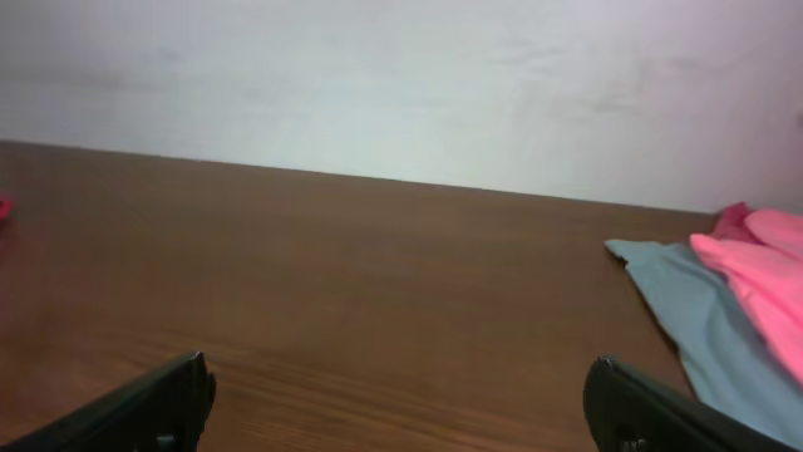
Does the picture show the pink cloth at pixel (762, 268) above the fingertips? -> Yes.
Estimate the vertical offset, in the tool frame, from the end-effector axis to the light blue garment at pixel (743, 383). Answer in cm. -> Go 15.4 cm down.
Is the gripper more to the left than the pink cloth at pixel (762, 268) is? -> Yes
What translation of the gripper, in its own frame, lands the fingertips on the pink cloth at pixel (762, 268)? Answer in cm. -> Shift 33.6 cm right, 12.1 cm down and 25.4 cm forward.
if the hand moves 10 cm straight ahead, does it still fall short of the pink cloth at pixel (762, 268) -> Yes
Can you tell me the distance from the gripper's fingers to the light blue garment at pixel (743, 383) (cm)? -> I estimate 32.8 cm.
